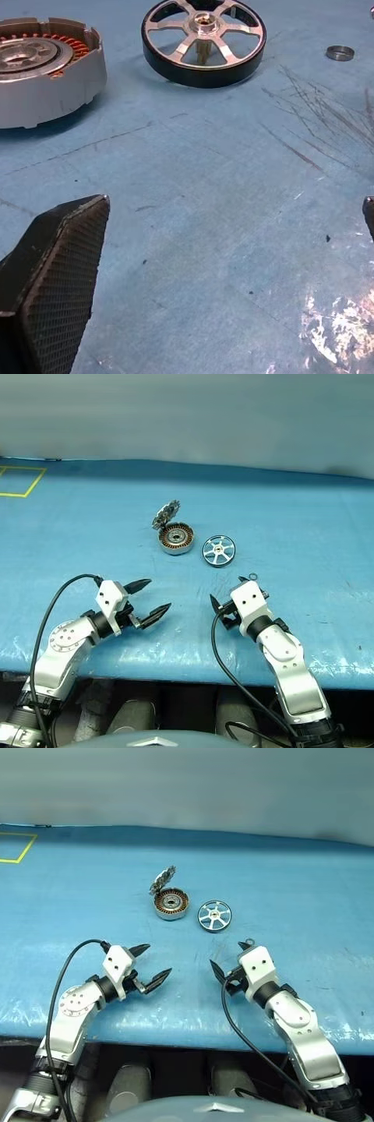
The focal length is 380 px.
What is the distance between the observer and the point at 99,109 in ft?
0.80

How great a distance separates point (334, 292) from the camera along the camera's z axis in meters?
0.14

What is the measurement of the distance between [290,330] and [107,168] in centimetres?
11.8

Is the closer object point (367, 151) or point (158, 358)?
point (158, 358)

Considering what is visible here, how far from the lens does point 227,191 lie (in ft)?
0.62

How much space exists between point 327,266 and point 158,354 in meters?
0.07

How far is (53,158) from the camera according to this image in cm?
20.5

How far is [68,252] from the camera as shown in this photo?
0.255 feet

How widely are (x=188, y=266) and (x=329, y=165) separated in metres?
0.10

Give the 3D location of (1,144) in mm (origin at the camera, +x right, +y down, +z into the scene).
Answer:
(-102, -23, 213)

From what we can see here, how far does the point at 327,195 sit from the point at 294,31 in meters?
0.22

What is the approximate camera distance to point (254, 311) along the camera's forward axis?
5.45 inches

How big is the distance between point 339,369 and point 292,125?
0.15 metres

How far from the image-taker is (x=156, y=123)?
0.23 m

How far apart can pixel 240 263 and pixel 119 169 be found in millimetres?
82

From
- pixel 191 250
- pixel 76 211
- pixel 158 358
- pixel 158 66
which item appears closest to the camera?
pixel 76 211

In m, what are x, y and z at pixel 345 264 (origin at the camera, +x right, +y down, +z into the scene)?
(0.065, 0.032, 0.156)

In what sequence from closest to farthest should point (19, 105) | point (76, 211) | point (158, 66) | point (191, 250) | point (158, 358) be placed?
point (76, 211)
point (158, 358)
point (191, 250)
point (19, 105)
point (158, 66)

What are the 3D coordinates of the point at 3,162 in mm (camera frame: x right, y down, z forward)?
(-96, -13, 203)

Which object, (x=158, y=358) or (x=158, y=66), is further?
(x=158, y=66)

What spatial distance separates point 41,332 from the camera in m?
0.07

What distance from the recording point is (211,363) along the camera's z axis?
0.12m

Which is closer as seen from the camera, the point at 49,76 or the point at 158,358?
the point at 158,358
